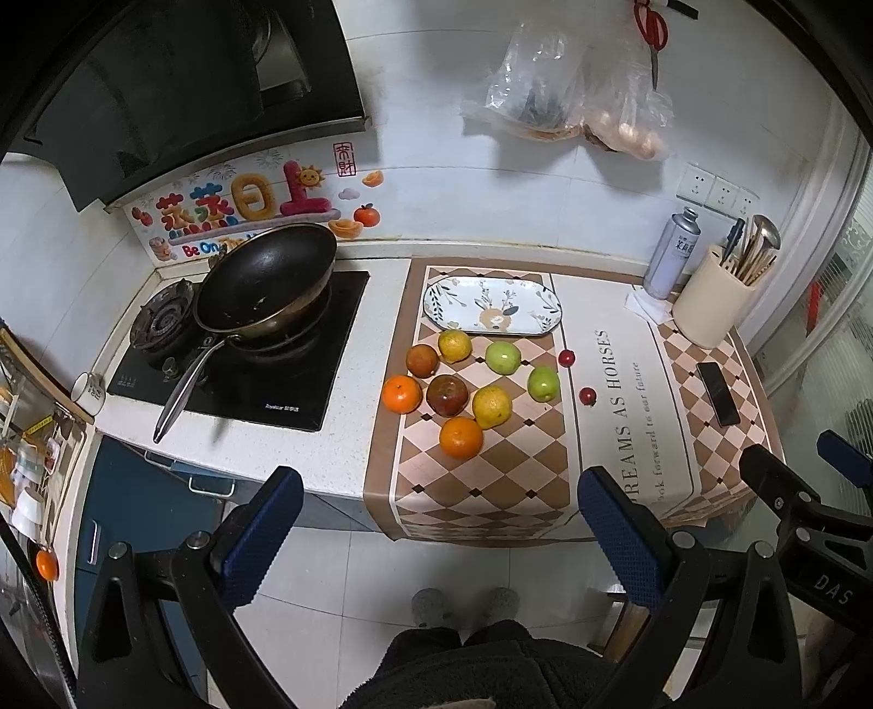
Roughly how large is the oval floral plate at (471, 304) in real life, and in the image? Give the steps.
Real size ≈ 28.3 cm
Edge pixels: (423, 302), (561, 308)
Size in the image = √((561 − 423)² + (308 − 302)²) = 138 px
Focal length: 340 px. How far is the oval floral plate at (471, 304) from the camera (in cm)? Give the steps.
Distance = focal length × real size ÷ size in the image = 340 × 28.3 ÷ 138 = 69.7 cm
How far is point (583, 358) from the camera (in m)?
0.603
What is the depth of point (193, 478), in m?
0.547
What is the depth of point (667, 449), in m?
0.485
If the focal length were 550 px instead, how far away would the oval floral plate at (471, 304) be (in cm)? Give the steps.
Distance = focal length × real size ÷ size in the image = 550 × 28.3 ÷ 138 = 112.8 cm
